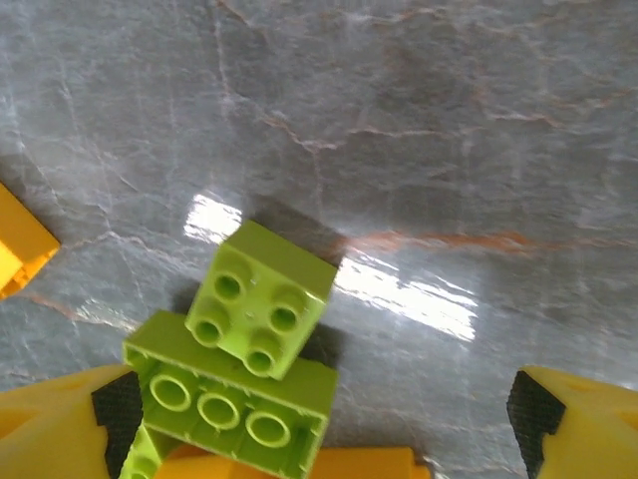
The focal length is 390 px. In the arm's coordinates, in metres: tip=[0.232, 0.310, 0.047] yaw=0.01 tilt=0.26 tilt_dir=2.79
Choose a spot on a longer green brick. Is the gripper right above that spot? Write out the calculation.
Longer green brick: pixel (234, 400)
Going straight down, the gripper lands at: (348, 315)
Gap right in the image ≈ -0.029 m
Gap up in the image ≈ -0.021 m
Image right, in the arm's axes = (cos(yaw), sin(yaw)) = (cos(0.01), sin(0.01)) = (1.000, 0.010)
Image up, in the arm's axes = (-sin(yaw), cos(yaw)) = (-0.010, 1.000)
Move = gap right × image right + gap up × image up = -0.029 × (1.000, 0.010) + (-0.021) × (-0.010, 1.000) = (-0.029, -0.021) m
Goal = tip + move = (0.232, 0.310) + (-0.029, -0.021) = (0.203, 0.289) m
Distance to move = √((-0.029)² + (-0.021)²) = 0.036 m
Lined up (within 0.02 m)? 0.036 ≥ 0.02, so no
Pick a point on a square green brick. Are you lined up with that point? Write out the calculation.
Square green brick: pixel (264, 300)
Going straight down, the gripper lands at: (348, 315)
Gap right in the image ≈ -0.019 m
Gap up in the image ≈ 0.013 m
Image right, in the arm's axes = (cos(yaw), sin(yaw)) = (cos(0.01), sin(0.01)) = (1.000, 0.010)
Image up, in the arm's axes = (-sin(yaw), cos(yaw)) = (-0.010, 1.000)
Move = gap right × image right + gap up × image up = -0.019 × (1.000, 0.010) + 0.013 × (-0.010, 1.000) = (-0.019, 0.013) m
Goal = tip + move = (0.232, 0.310) + (-0.019, 0.013) = (0.213, 0.323) m
Distance to move = √((-0.019)² + 0.013²) = 0.023 m
Lined up (within 0.02 m)? 0.023 ≥ 0.02, so no
